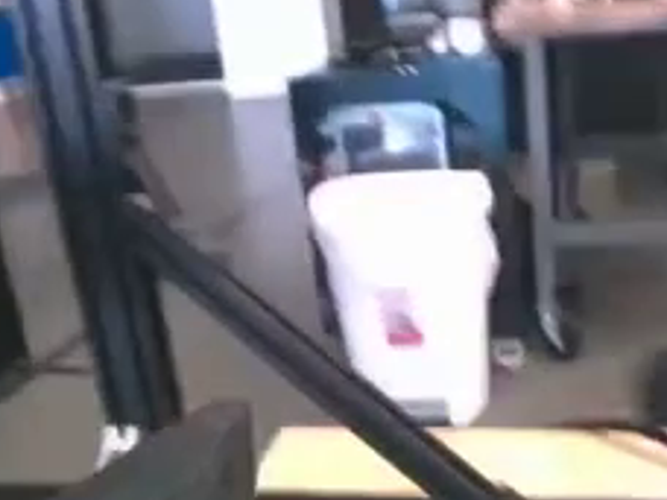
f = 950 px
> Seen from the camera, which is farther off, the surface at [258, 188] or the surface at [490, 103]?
the surface at [258, 188]
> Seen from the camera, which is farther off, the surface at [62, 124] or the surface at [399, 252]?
the surface at [399, 252]
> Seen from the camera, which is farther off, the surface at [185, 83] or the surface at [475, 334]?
the surface at [185, 83]
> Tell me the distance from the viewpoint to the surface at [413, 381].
230 centimeters
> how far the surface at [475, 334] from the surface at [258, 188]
195 centimeters
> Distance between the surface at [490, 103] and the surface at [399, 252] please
59 centimeters
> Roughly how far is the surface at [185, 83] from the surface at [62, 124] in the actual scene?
438 centimeters
